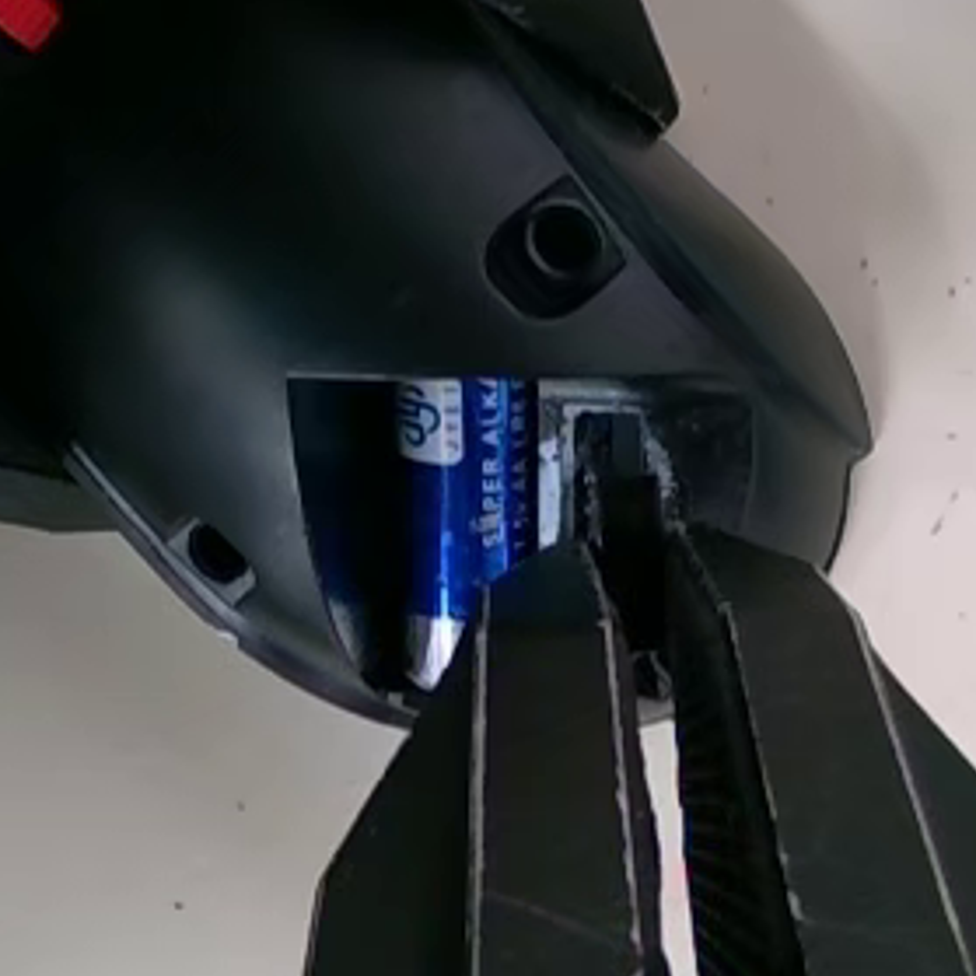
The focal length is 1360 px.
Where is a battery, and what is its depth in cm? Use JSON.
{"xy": [463, 428], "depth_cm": 11.4}
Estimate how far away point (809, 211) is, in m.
0.117
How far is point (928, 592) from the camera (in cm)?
12.4
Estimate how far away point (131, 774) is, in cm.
15.2
